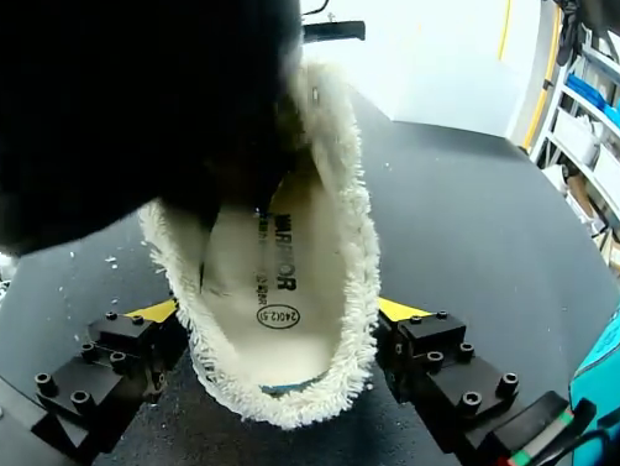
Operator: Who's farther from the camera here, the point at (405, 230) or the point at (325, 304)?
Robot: point at (405, 230)
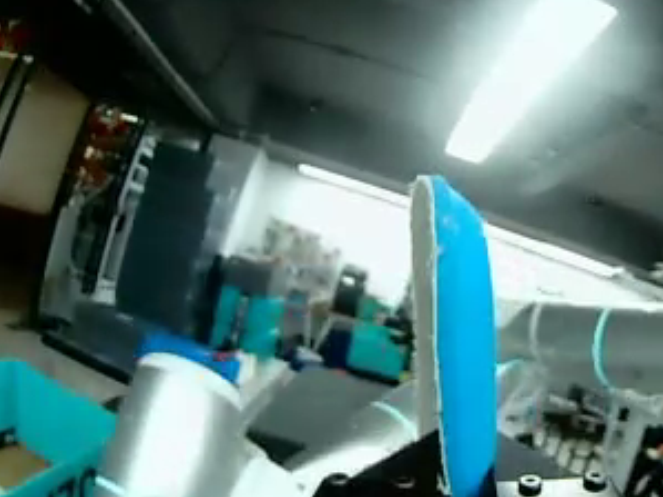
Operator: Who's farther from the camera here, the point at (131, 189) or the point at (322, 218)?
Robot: point at (322, 218)
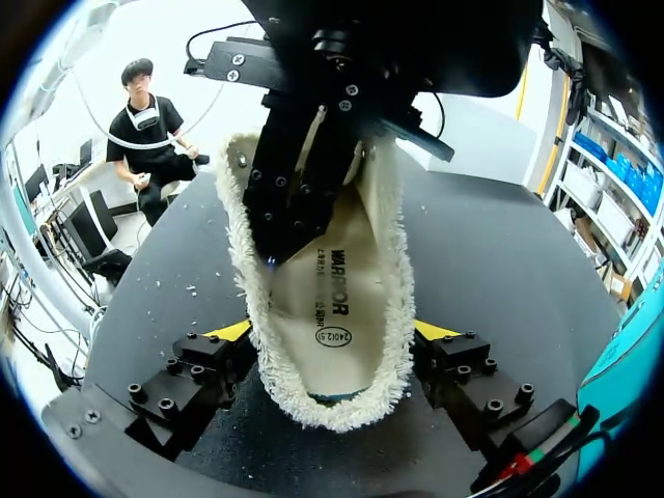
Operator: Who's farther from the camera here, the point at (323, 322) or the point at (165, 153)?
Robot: point at (165, 153)
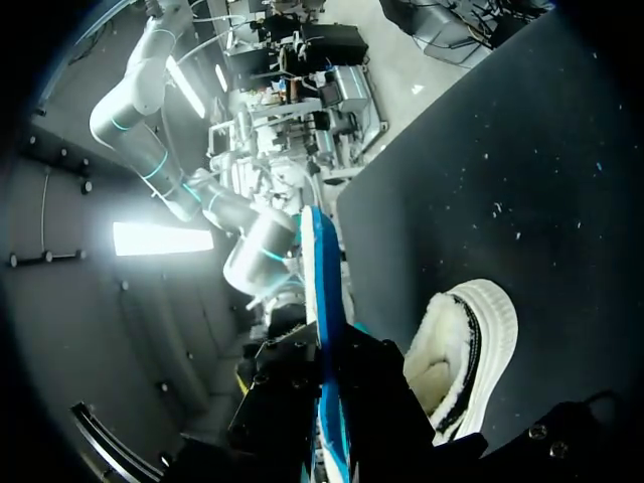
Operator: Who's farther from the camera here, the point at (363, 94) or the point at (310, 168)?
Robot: point at (363, 94)
